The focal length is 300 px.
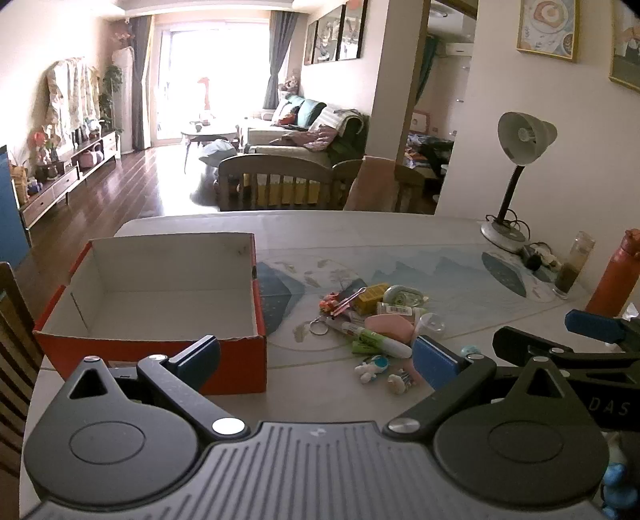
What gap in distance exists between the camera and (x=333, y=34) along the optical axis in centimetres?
258.8

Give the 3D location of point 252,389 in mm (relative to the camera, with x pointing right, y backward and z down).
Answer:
(-79, -340, 149)

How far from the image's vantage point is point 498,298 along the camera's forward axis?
0.57 meters

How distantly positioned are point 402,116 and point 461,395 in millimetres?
2510

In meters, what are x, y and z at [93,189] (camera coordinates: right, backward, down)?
(-2.615, -2.700, -0.919)

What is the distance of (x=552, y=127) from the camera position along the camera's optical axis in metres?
0.55

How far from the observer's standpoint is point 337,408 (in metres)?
0.34

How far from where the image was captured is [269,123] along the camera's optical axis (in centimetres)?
357.0

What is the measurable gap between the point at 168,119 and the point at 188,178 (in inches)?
81.44

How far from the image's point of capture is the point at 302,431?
0.185 feet

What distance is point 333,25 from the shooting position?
2.56 metres

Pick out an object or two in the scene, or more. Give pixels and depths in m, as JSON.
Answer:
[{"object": "empty red box", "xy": [160, 296], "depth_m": 0.456}]

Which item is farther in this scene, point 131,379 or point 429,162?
point 429,162

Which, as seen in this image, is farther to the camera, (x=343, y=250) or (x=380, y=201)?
(x=380, y=201)

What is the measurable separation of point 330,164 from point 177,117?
365.3 centimetres

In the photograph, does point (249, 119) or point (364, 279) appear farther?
point (249, 119)

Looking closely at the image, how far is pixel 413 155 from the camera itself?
138.22 inches

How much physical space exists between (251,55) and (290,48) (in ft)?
2.09
